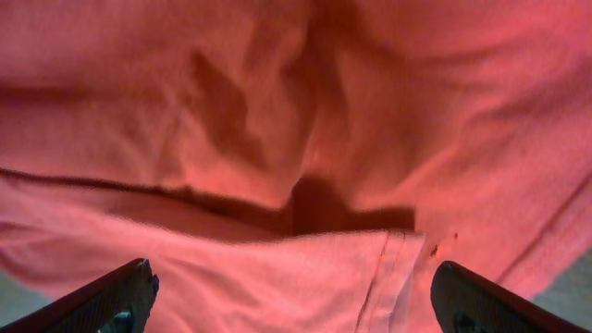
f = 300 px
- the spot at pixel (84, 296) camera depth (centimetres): 6.7
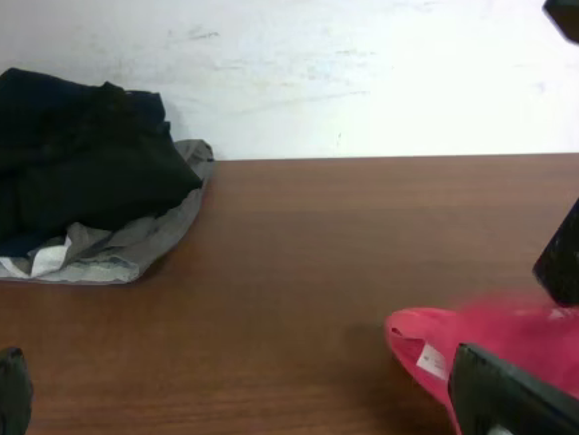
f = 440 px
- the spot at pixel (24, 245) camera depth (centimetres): 36.8
